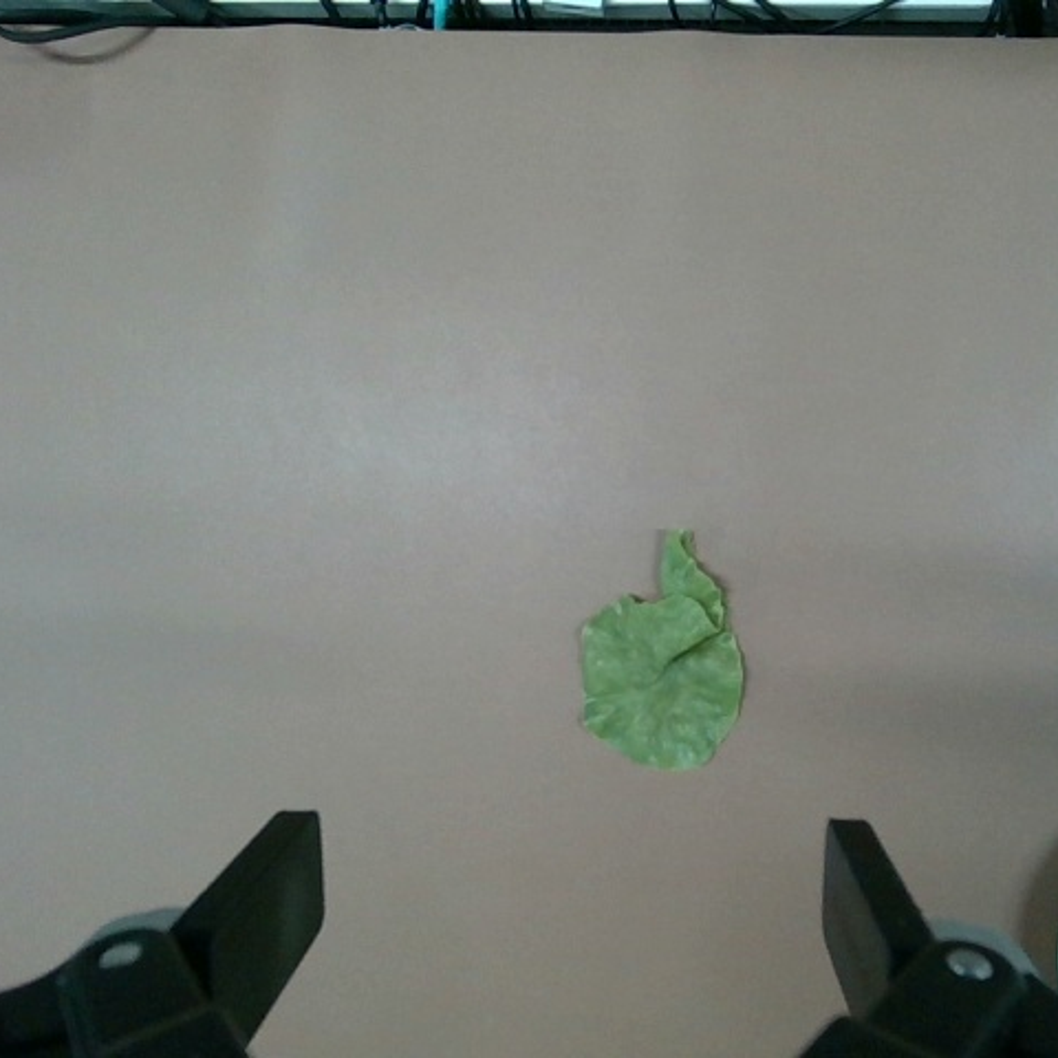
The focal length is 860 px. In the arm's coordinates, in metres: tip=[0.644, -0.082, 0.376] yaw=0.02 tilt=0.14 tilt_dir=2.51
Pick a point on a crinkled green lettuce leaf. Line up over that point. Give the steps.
Crinkled green lettuce leaf: pixel (662, 666)
Where the gripper would land: (677, 635)
Gap right in the image ~ -0.010 m
Gap up in the image ~ -0.021 m
Image right, in the arm's axes = (cos(yaw), sin(yaw)) = (cos(0.02), sin(0.02)) = (1.000, 0.020)
Image up, in the arm's axes = (-sin(yaw), cos(yaw)) = (-0.020, 1.000)
Move = gap right * image right + gap up * image up = -0.010 * (1.000, 0.020) + (-0.021) * (-0.020, 1.000) = (-0.010, -0.021) m
Goal = tip + move = (0.644, -0.082) + (-0.010, -0.021) = (0.634, -0.103) m
Distance to move = sqrt((-0.010)**2 + (-0.021)**2) = 0.023 m
Lined up already (within 0.02 m)? 0.023 >= 0.02, so no
